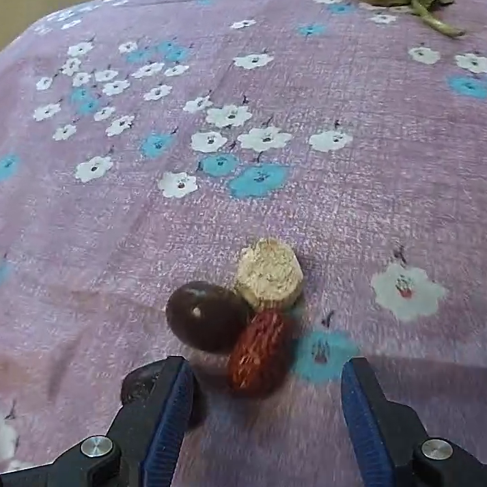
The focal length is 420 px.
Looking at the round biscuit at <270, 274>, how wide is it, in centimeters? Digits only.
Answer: 2.3
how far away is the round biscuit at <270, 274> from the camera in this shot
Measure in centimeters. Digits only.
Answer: 14.1
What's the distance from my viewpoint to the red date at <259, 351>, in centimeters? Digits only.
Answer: 12.7
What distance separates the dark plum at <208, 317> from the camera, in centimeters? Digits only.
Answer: 13.4
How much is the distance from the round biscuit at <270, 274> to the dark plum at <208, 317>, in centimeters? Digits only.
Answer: 2.5
